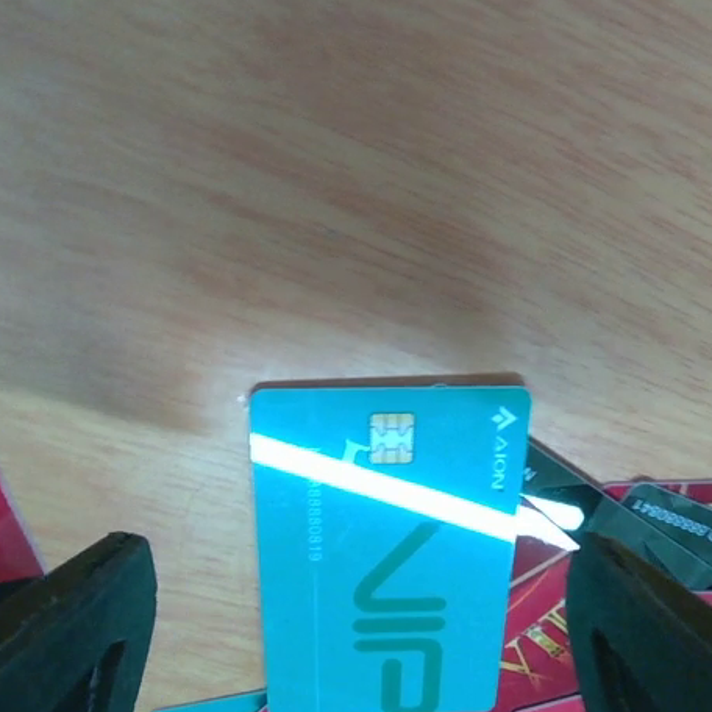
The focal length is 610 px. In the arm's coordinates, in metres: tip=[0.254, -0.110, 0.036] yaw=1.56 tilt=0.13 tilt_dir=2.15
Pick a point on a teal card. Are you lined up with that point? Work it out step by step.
Teal card: pixel (386, 489)
Spot straight below the gripper: (345, 469)
Offset right in the picture ≈ 0.009 m
Offset up in the picture ≈ -0.005 m
Picture right, in the arm's axes = (cos(yaw), sin(yaw)) = (cos(1.56), sin(1.56)) = (0.011, 1.000)
Picture up, in the arm's axes = (-sin(yaw), cos(yaw)) = (-1.000, 0.011)
Move = offset right × picture right + offset up × picture up = 0.009 × (0.011, 1.000) + (-0.005) × (-1.000, 0.011) = (0.005, 0.009) m
New position = tip + move = (0.254, -0.110) + (0.005, 0.009) = (0.259, -0.101) m
Length of the move = √(0.005² + 0.009²) = 0.010 m
Lined up (within 0.02 m)? 0.010 < 0.02, so yes
